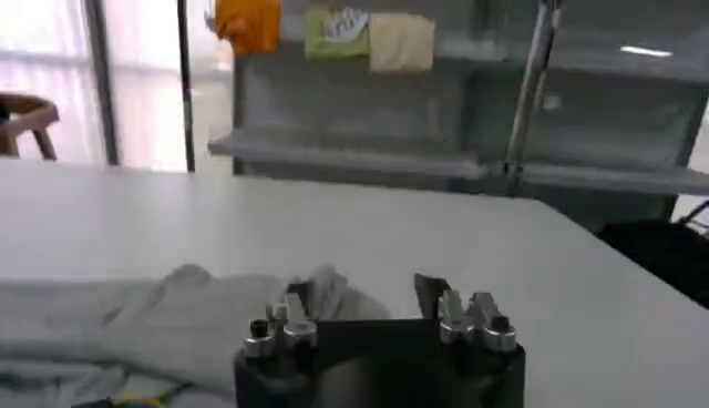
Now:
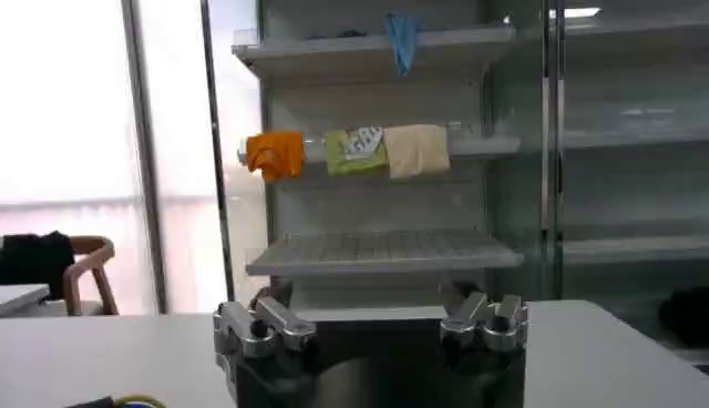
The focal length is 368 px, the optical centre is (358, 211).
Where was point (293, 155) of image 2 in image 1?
[267, 29]
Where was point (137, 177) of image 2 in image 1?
[84, 37]
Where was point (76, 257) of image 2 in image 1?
[12, 113]
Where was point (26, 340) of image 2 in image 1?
out of view
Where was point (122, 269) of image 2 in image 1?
[68, 134]
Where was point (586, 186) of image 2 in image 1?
[558, 114]
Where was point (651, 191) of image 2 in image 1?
[615, 128]
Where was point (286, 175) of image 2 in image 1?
[259, 50]
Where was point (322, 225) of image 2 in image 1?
[292, 117]
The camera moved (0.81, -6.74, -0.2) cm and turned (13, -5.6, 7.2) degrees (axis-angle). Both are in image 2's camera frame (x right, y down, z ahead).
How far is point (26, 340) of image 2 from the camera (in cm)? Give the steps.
In image 1: out of view, so can't triangulate
Depth ≈ 58.9 cm
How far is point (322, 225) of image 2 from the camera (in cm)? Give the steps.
In image 1: (292, 117)
Lens distortion: small
Corrected for the turn = (292, 117) rotated by (-13, 5.6, -7.2) degrees = (324, 209)
Shift in y = 209 − 225 = -16 px
Pixels from centre = 209 − 211 = -2 px
Depth = (focal length × move down − pixels from centre × move ahead) ÷ shift = (368 × (-6.74) − (-2) × (-0.2)) ÷ (-16) = (-2480.32 − 0.4) ÷ (-16) = -2480.72 ÷ (-16) = 155.0 cm
